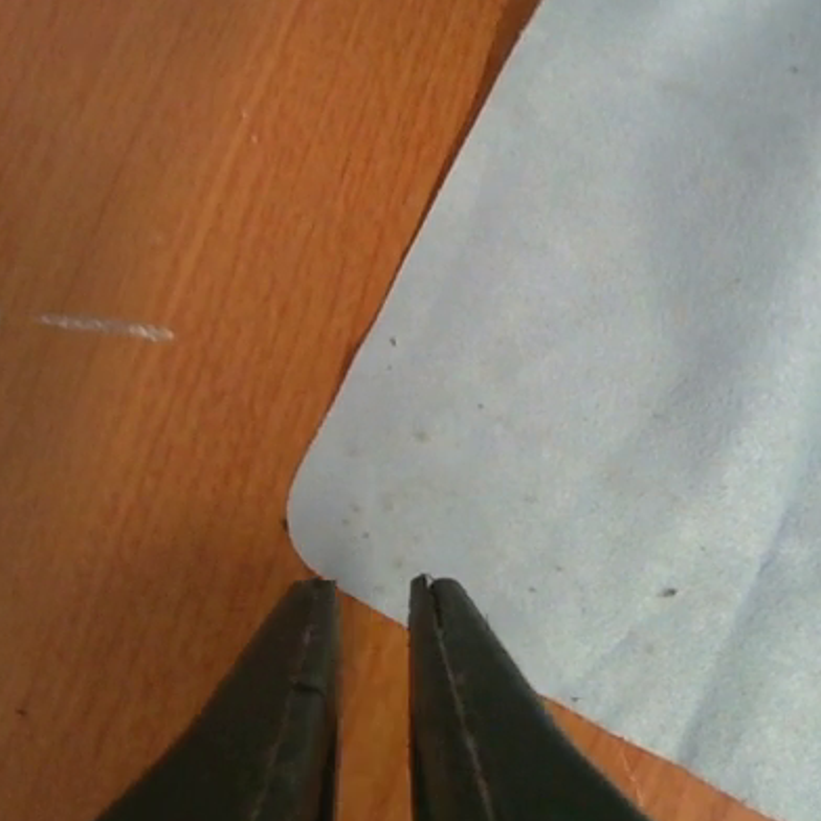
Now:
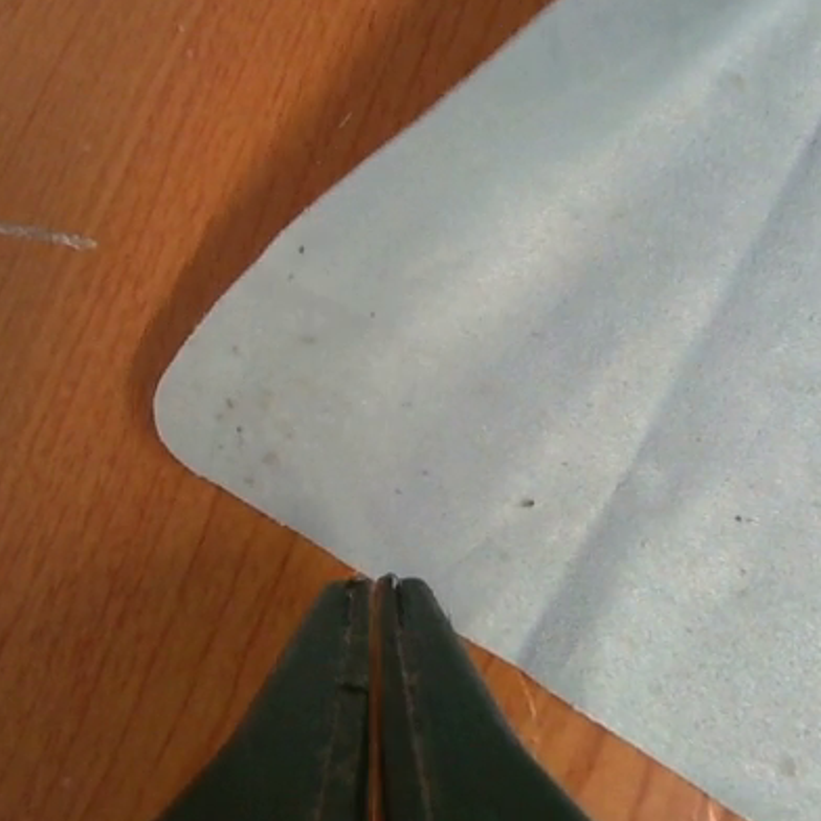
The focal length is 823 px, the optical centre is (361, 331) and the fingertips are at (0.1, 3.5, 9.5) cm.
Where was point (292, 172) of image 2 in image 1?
[363, 253]
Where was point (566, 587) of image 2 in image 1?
[720, 678]
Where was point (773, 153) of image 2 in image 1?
out of view
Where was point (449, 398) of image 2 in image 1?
[574, 489]
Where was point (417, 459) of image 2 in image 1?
[549, 555]
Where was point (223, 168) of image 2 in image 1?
[293, 253]
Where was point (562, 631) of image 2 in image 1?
[722, 724]
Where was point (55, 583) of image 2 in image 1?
[150, 676]
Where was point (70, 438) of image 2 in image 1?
[157, 529]
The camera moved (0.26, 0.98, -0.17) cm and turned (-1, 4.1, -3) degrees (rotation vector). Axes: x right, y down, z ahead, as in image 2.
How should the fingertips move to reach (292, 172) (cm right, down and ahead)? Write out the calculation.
In image 1: (363, 253)
Lens distortion: small
With the camera's turn undone = (363, 253) rotated by (1, -4.1, 3) degrees = (308, 237)
Parallax in y = 237 - 172 = 65 px
Pixels from centre = 237 - 331 = -94 px
Depth = (focal length · move down - pixels from centre · move ahead) / parallax = (823 · 0.98 - (-94) · (-0.17)) / 65 = (806.54 - 15.98) / 65 = 790.56 / 65 = 12.2 cm
Right of the camera = (x - centre x) · depth / focal length = (292 - 361) · 12.2 / 823 = -1.0 cm
Down from the camera = (y - centre y) · depth / focal length = (172 - 331) · 12.2 / 823 = -2.4 cm
From the fingertips = (right, down, depth) - fingertips = (-1.0, -2.4, 12.2) - (0.1, 3.5, 9.5) = (-1.1, -5.9, 2.7) cm
Between the fingers? no
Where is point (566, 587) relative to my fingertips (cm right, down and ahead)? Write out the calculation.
In image 1: (720, 678)
Lens distortion: small
With the camera's turn undone = (720, 678) rotated by (1, -4.1, 3) degrees = (632, 668)
Parallax in y = 668 - 587 = 81 px
Pixels from centre = 668 - 331 = 337 px
Depth = (focal length · move down - pixels from centre · move ahead) / parallax = (823 · 0.98 - 337 · (-0.17)) / 81 = (806.54 - (-57.29)) / 81 = 863.83 / 81 = 10.7 cm
Right of the camera = (x - centre x) · depth / focal length = (566 - 361) · 10.7 / 823 = 2.7 cm
Down from the camera = (y - centre y) · depth / focal length = (587 - 331) · 10.7 / 823 = 3.3 cm
From the fingertips = (right, down, depth) - fingertips = (2.7, 3.3, 10.7) - (0.1, 3.5, 9.5) = (2.6, -0.2, 1.2) cm
Between the fingers? maybe
